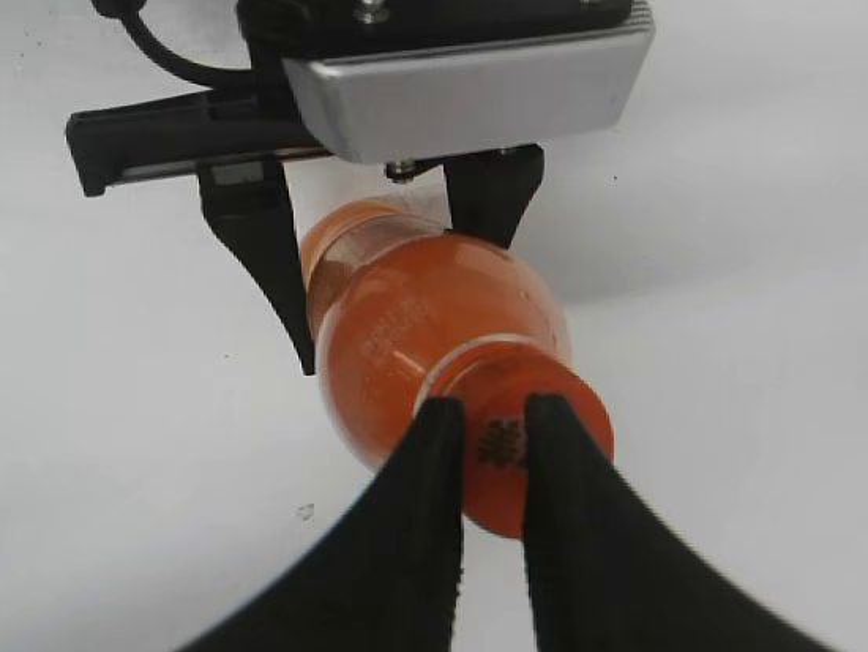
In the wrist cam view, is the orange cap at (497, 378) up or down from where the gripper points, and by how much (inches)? up by 0.4
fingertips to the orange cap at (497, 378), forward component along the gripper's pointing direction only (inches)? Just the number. 0.3
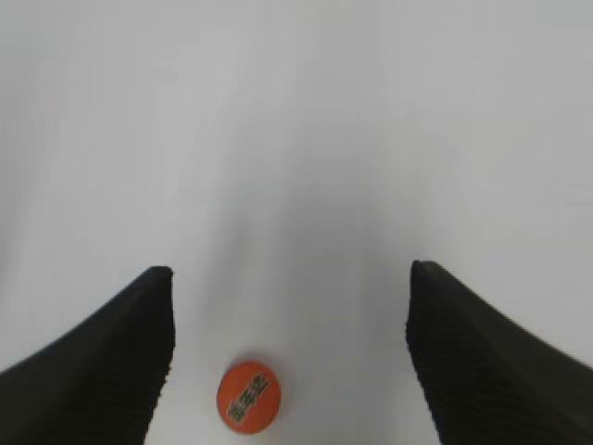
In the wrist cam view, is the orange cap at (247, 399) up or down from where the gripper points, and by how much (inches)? down by 3.5
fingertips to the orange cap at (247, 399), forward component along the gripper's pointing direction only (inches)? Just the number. 1.9
